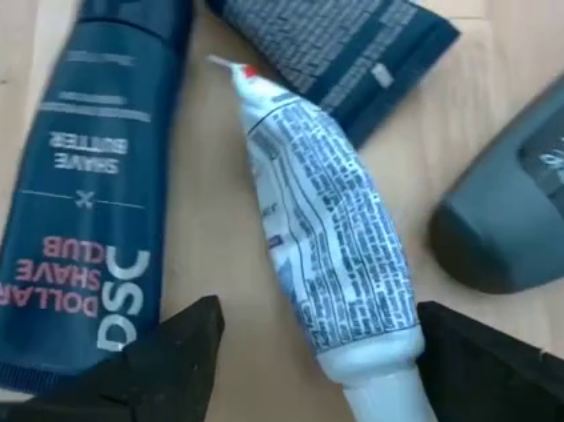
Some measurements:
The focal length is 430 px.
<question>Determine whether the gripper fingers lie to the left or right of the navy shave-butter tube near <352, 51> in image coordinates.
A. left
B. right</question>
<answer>A. left</answer>
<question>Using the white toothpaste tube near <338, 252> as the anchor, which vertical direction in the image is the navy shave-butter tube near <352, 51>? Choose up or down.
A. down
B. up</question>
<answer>B. up</answer>
